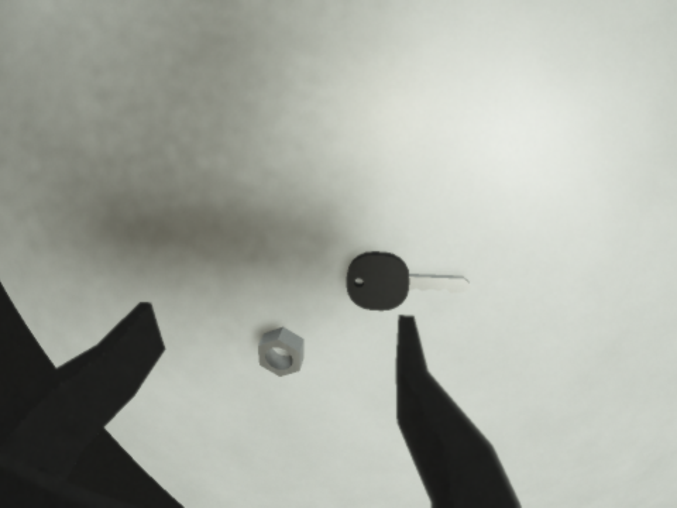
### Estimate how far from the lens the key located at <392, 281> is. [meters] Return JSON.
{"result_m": 0.160}

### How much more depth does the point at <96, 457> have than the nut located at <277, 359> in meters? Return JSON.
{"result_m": 1.672}

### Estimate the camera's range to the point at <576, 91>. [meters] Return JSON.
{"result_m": 0.122}

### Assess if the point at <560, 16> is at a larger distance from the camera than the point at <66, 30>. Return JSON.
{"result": false}

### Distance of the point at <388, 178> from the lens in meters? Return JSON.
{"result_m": 0.147}

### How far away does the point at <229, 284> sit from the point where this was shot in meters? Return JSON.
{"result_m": 0.175}

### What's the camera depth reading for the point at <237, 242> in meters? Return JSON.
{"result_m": 0.166}

